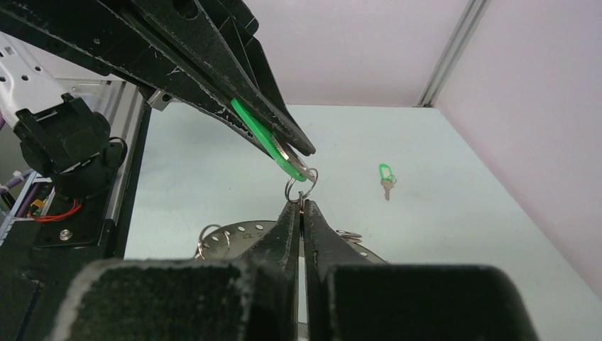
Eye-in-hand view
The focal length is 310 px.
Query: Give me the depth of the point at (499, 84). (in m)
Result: 0.645 m.
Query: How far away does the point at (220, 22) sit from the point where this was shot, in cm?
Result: 15.2 cm.
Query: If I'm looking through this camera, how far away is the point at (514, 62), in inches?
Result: 24.1 in.
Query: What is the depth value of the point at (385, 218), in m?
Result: 0.521 m.
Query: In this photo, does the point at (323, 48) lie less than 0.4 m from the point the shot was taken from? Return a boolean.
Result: False
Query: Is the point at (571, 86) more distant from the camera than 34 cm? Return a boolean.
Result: True
